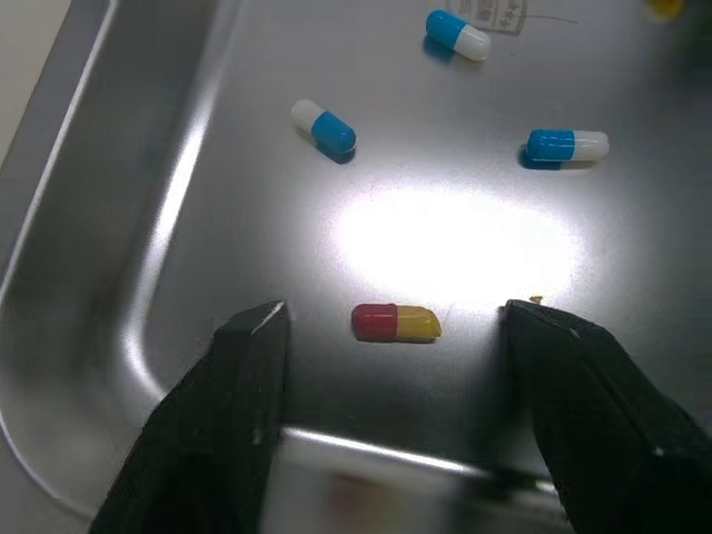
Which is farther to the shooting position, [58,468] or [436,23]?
[436,23]

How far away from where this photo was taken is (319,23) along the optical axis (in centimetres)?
12.6

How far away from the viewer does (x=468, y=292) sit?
0.345ft

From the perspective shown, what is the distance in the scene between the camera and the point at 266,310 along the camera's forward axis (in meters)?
0.10

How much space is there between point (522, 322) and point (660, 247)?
4.1 centimetres

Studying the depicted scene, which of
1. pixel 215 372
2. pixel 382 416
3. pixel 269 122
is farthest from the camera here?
pixel 269 122

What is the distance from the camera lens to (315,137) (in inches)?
4.48

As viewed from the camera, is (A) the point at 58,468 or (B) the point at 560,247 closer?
(A) the point at 58,468

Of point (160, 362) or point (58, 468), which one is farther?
point (160, 362)

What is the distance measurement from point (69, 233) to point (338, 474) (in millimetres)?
80

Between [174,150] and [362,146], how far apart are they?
0.05m

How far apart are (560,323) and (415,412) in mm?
36

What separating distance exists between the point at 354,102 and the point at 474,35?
0.121ft

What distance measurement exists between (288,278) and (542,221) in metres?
0.06

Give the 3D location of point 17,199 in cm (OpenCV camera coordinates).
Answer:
(-7.2, -1.4, 9.1)

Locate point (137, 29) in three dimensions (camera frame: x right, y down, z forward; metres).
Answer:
(-0.056, -0.060, 0.110)

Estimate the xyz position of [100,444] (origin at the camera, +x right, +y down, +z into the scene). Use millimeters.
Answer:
(-51, 35, 84)

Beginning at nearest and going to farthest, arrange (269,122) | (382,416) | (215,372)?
(215,372) → (382,416) → (269,122)

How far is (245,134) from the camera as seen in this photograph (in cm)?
11.7

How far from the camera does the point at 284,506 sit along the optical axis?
8.3cm

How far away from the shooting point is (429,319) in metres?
0.10

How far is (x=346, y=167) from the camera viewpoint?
11.4cm

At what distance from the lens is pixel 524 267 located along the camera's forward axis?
0.11 m
